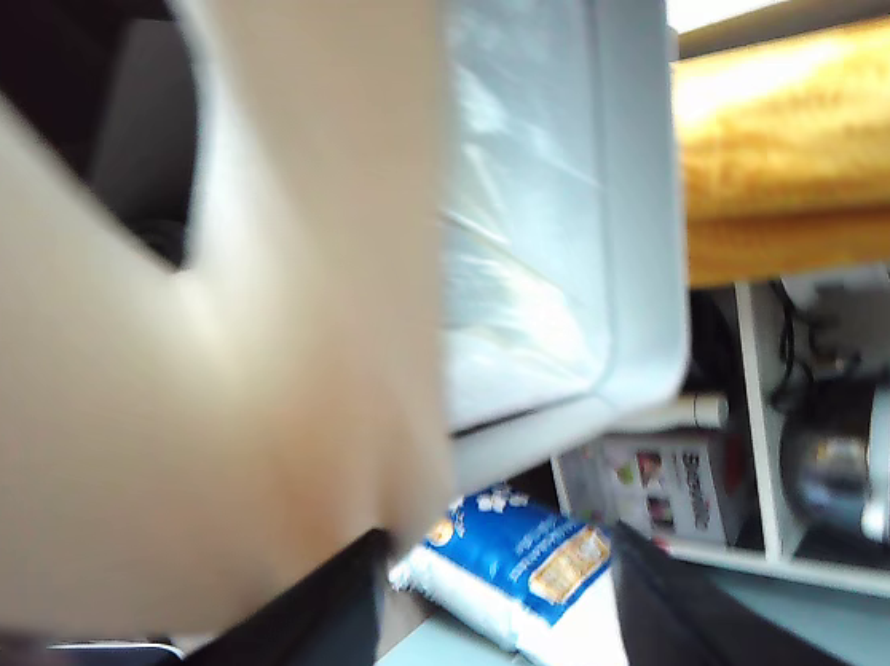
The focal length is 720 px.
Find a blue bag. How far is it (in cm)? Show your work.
Position in the image: (509, 582)
Endpoints: (495, 643), (566, 517)
Size in pixels = √((566 - 495)² + (643 - 517)²) = 145 px
True size ≈ 21.2 cm
Depth = focal length · true size / size in pixels = 720 · 21.2 / 145 = 105.3 cm
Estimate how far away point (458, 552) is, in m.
1.073
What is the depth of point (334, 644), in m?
0.101
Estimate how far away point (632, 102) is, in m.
0.281
